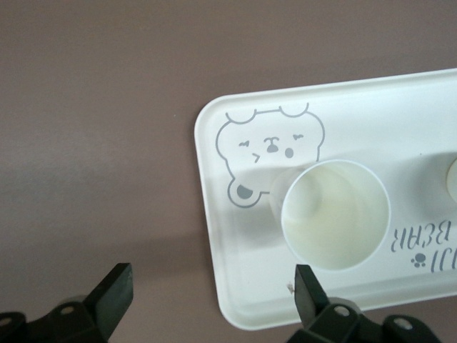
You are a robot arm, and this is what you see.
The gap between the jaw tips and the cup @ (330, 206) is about one hundred fifty-three millimetres.
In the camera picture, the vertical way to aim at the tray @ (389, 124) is up.
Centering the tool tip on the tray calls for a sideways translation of one hundred sixty-four millimetres right.
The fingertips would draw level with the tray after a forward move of one hundred eleven millimetres.
